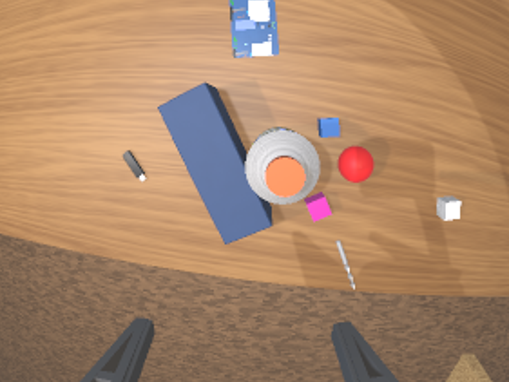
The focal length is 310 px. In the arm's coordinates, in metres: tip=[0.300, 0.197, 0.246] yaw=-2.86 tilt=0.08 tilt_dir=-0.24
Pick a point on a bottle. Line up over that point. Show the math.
Bottle: pixel (281, 169)
Spot straight below the gripper: (262, 176)
Gap right in the picture ≈ 0.016 m
Gap up in the picture ≈ 0.034 m
Picture right, in the arm's axes = (cos(yaw), sin(yaw)) = (cos(-2.86), sin(-2.86)) = (-0.961, -0.278)
Picture up, in the arm's axes = (-sin(yaw), cos(yaw)) = (0.278, -0.961)
Move = gap right · picture right + gap up · picture up = 0.016 · (-0.961, -0.278) + 0.034 · (0.278, -0.961) = (-0.006, -0.037) m
New position = tip + move = (0.300, 0.197) + (-0.006, -0.037) = (0.294, 0.160) m
Length of the move = √((-0.006)² + (-0.037)²) = 0.037 m
Already lined up (within 0.02 m)? 0.037 ≥ 0.02, so no
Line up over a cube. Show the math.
Cube: pixel (317, 207)
Spot straight below the gripper: (262, 176)
Gap right in the picture ≈ 0.067 m
Gap up in the picture ≈ -0.029 m
Picture right, in the arm's axes = (cos(yaw), sin(yaw)) = (cos(-2.86), sin(-2.86)) = (-0.961, -0.278)
Picture up, in the arm's axes = (-sin(yaw), cos(yaw)) = (0.278, -0.961)
Move = gap right · picture right + gap up · picture up = 0.067 · (-0.961, -0.278) + (-0.029) · (0.278, -0.961) = (-0.072, 0.009) m
New position = tip + move = (0.300, 0.197) + (-0.072, 0.009) = (0.228, 0.206) m
Length of the move = √((-0.072)² + 0.009²) = 0.073 m
Already lined up (within 0.02 m)? 0.073 ≥ 0.02, so no
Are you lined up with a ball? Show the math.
Ball: pixel (355, 163)
Spot straight below the gripper: (262, 176)
Gap right in the picture ≈ 0.102 m
Gap up in the picture ≈ 0.028 m
Picture right, in the arm's axes = (cos(yaw), sin(yaw)) = (cos(-2.86), sin(-2.86)) = (-0.961, -0.278)
Picture up, in the arm's axes = (-sin(yaw), cos(yaw)) = (0.278, -0.961)
Move = gap right · picture right + gap up · picture up = 0.102 · (-0.961, -0.278) + 0.028 · (0.278, -0.961) = (-0.090, -0.055) m
New position = tip + move = (0.300, 0.197) + (-0.090, -0.055) = (0.210, 0.142) m
Length of the move = √((-0.090)² + (-0.055)²) = 0.105 m
Lined up (within 0.02 m)? 0.105 ≥ 0.02, so no
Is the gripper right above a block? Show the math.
Block: pixel (216, 162)
Spot straight below the gripper: (262, 176)
Gap right in the picture ≈ -0.044 m
Gap up in the picture ≈ 0.026 m
Picture right, in the arm's axes = (cos(yaw), sin(yaw)) = (cos(-2.86), sin(-2.86)) = (-0.961, -0.278)
Picture up, in the arm's axes = (-sin(yaw), cos(yaw)) = (0.278, -0.961)
Move = gap right · picture right + gap up · picture up = -0.044 · (-0.961, -0.278) + 0.026 · (0.278, -0.961) = (0.050, -0.013) m
New position = tip + move = (0.300, 0.197) + (0.050, -0.013) = (0.350, 0.184) m
Length of the move = √(0.050² + (-0.013)²) = 0.052 m
Lined up (within 0.02 m)? 0.052 ≥ 0.02, so no
